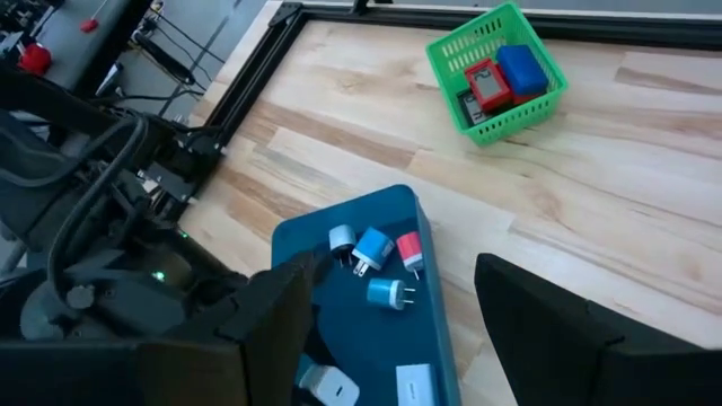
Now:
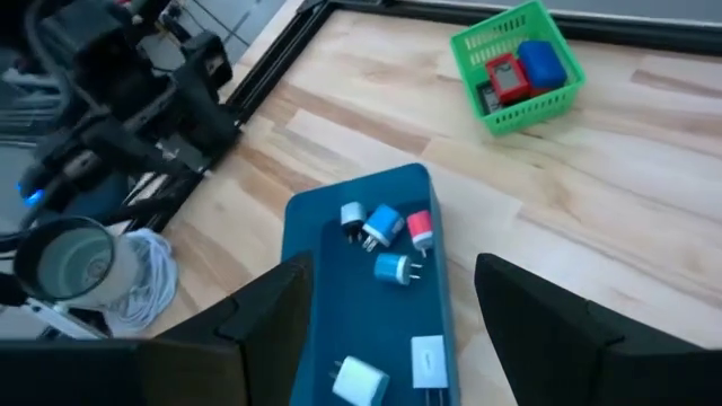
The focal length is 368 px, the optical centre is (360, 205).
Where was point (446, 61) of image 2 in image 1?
[424, 69]
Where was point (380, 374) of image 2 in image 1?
out of view
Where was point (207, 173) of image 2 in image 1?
[191, 200]
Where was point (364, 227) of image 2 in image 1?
[354, 252]
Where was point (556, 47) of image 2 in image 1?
[535, 52]
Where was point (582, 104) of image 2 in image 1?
[566, 107]
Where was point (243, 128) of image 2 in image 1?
[224, 150]
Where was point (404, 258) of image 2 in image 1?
[396, 283]
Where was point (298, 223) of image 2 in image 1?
[285, 251]
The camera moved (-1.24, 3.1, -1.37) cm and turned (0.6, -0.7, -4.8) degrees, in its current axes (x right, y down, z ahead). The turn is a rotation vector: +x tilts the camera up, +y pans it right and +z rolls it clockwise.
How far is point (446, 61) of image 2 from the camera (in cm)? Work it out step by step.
Match in image 1: (424, 69)
Lens distortion: small
Without the rotation = (424, 69) rotated by (-0.6, 0.7, 4.8) degrees = (439, 79)
Shift in y = 79 − 61 = 18 px
Pixels from centre = 79 − 205 = -126 px
Depth = (focal length × move down − pixels from centre × move ahead) / shift = (368 × 3.1 − (-126) × (-1.37)) / 18 = (1140.8 − 172.62) / 18 = 968.18 / 18 = 53.8 cm
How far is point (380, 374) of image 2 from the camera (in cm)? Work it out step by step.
Match in image 1: out of view, so can't triangulate
Depth ≈ 36.2 cm
